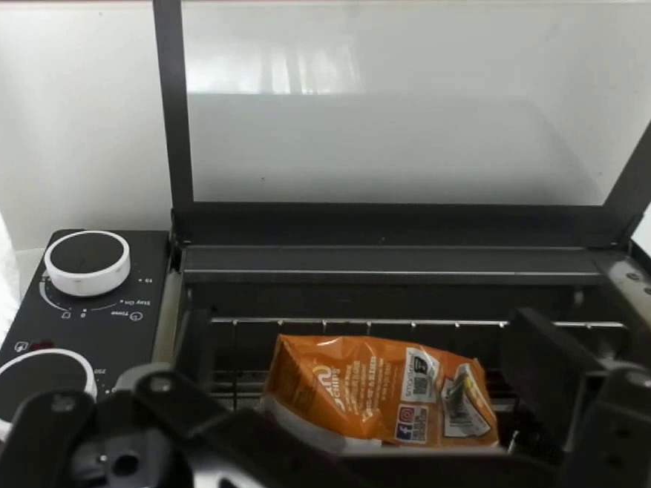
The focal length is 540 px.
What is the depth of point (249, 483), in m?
0.083
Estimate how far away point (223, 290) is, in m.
0.331
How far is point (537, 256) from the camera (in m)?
0.339
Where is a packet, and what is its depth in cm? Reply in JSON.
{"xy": [371, 386], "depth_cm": 28.6}
